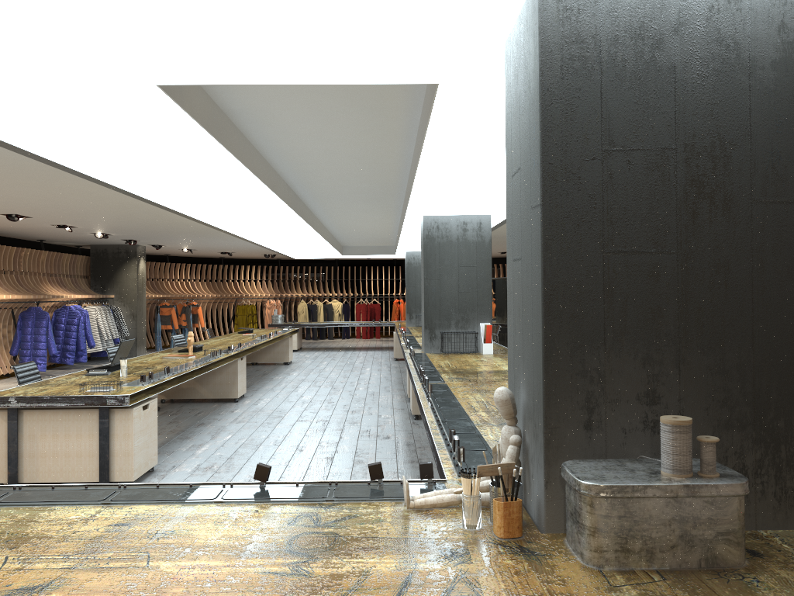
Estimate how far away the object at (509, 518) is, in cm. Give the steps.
Opposite edges: (501, 498), (501, 538)
Real size ≈ 12.7 cm
Size in the image = 538 − 498 = 40 px
Focal length ≈ 690 px
Distance = focal length × real size ÷ size in the image = 690 × 12.7 ÷ 40 = 219.1 cm
